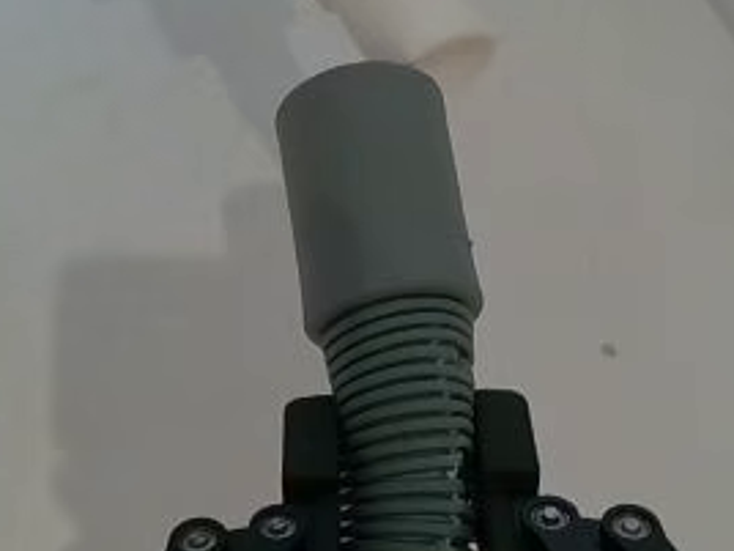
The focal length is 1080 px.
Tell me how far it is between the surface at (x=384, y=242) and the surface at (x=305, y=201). Estimated: 15 millimetres.
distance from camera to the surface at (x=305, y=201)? That's 174 millimetres.
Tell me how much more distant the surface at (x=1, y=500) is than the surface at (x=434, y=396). It's 91 millimetres farther away.
